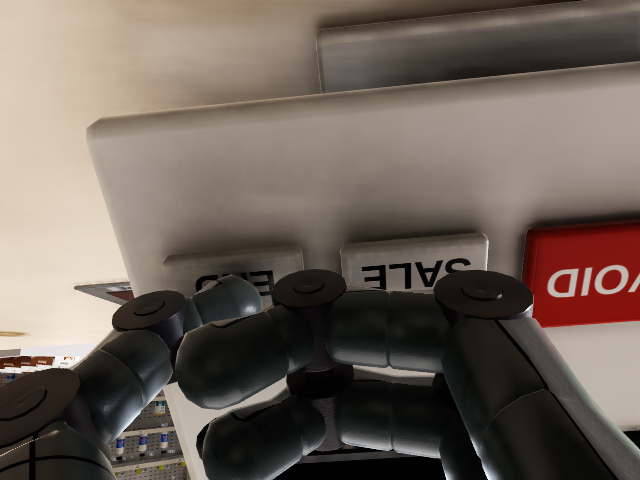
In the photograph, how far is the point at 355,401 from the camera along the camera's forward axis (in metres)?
0.087

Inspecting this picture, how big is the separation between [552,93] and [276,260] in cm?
9.0

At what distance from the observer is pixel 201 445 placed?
85 millimetres

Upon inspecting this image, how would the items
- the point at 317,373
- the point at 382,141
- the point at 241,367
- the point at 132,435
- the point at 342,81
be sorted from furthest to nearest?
the point at 132,435 > the point at 342,81 > the point at 382,141 > the point at 317,373 > the point at 241,367

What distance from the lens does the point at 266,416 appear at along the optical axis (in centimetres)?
8.4

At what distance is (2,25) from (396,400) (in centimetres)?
14.8

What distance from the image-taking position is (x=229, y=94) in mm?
150

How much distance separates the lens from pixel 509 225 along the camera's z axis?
0.404 ft

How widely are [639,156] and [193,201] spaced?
130mm

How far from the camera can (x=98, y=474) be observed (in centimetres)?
6.4

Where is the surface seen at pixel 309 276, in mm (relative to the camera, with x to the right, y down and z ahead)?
(-2, 8, 89)

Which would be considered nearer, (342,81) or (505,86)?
(505,86)

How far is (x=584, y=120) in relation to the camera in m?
0.111

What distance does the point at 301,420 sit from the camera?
0.085 metres

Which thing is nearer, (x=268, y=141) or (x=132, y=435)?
(x=268, y=141)

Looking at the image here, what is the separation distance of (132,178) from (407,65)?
0.094m

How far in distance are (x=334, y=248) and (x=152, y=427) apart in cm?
414.1

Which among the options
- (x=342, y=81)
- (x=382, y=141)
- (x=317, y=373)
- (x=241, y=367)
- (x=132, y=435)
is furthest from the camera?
(x=132, y=435)

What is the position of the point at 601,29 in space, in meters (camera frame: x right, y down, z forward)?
(0.087, -0.065, 0.125)

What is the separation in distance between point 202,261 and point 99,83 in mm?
75

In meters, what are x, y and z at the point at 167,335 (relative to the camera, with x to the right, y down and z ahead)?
(-0.038, 0.024, 0.100)

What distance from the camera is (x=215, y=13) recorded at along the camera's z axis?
118mm

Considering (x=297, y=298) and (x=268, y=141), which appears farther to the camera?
(x=268, y=141)
